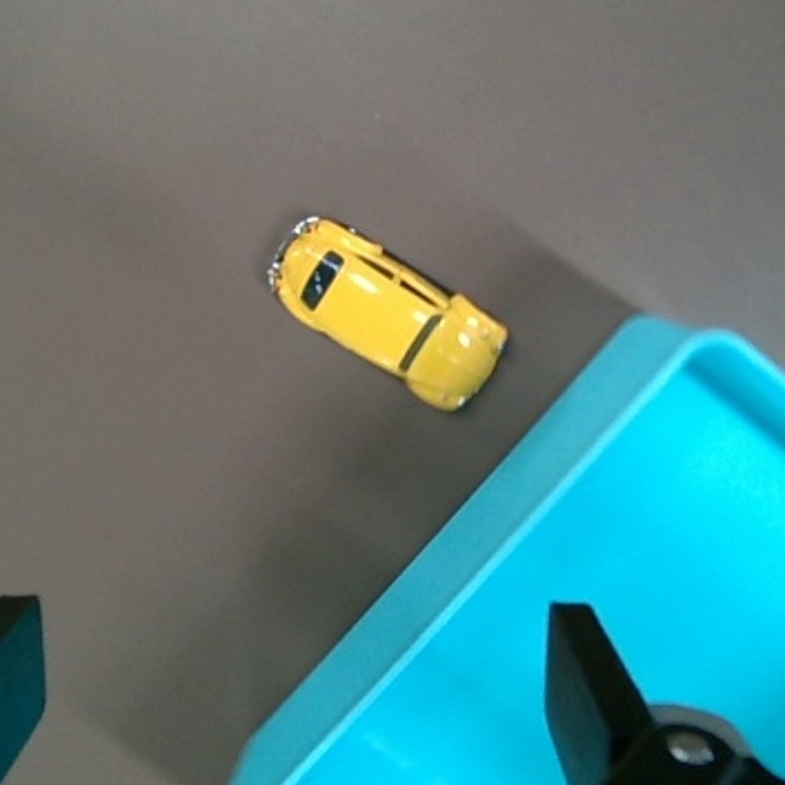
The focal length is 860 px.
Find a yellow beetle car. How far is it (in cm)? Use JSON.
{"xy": [341, 283], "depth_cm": 37.2}
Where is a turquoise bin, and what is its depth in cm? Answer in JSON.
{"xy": [781, 583], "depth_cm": 41.5}
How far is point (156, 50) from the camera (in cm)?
39.0
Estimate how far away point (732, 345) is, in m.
0.30
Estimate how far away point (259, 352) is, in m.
0.41
